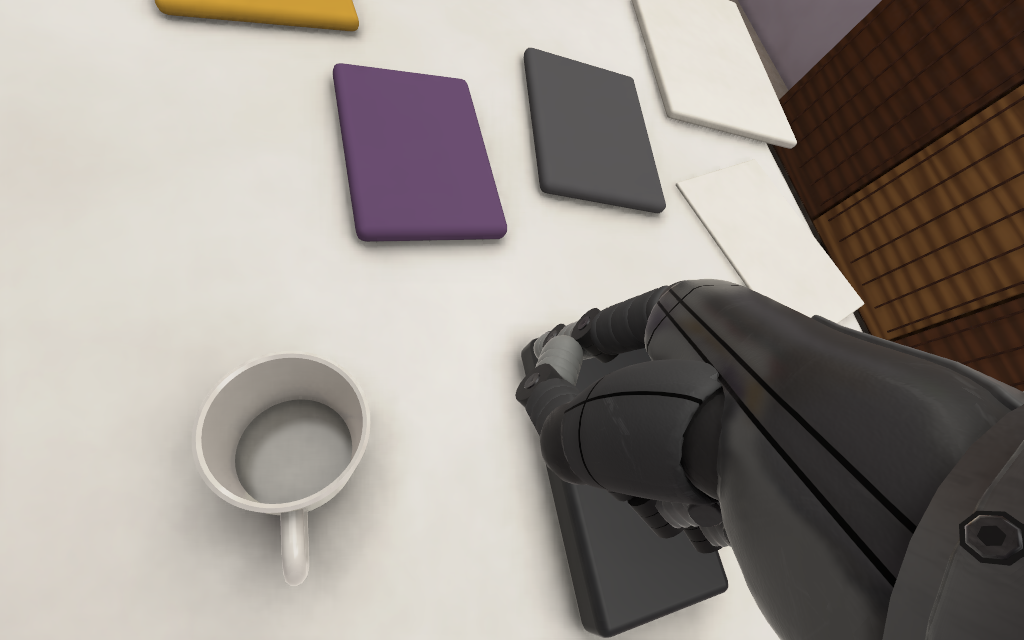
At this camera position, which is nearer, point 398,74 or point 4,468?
point 4,468

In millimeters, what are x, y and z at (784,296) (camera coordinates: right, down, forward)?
(333, -29, 562)

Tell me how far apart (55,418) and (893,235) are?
7.394ft

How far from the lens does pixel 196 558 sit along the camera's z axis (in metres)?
0.277

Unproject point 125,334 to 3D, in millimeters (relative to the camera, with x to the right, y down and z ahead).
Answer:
(-262, 10, 311)

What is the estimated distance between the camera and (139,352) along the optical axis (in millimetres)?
310

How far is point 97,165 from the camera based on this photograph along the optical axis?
0.350 meters

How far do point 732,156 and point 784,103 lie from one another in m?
1.830

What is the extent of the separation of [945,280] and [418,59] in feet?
6.307

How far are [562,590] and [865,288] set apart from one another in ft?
6.637

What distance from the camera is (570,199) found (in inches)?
20.08

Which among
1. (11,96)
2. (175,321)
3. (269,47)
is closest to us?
(175,321)

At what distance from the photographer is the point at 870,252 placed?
1782mm

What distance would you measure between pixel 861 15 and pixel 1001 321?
1567 millimetres

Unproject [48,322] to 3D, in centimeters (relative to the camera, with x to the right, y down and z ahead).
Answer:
(-30.2, 0.2, 29.9)

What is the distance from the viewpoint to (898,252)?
1701 millimetres

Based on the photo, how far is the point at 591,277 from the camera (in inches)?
18.68

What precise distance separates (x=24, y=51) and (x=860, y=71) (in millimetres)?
2364

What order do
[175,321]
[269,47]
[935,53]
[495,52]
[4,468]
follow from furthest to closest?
[935,53] > [495,52] > [269,47] > [175,321] > [4,468]

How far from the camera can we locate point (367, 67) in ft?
1.506

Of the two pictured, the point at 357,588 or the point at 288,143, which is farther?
the point at 288,143

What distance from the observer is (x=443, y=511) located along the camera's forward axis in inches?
13.19

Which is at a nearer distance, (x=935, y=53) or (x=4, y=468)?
(x=4, y=468)
